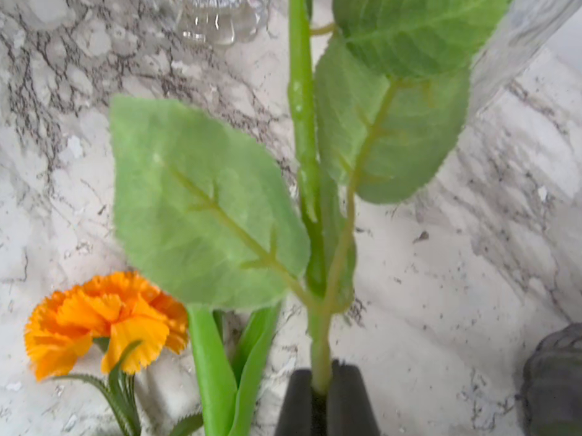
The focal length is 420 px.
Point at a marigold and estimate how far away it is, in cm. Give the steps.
Location: (119, 307)
Edge pixels: (24, 330), (187, 318)
Apparent size = √((187 - 24)² + (330 - 318)²) = 163 px
Real size ≈ 7.0 cm
Depth = focal length × real size / apparent size = 420 × 7.0 / 163 = 18.0 cm
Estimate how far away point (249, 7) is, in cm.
30.6
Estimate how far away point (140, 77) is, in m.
0.287
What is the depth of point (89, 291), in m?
0.187
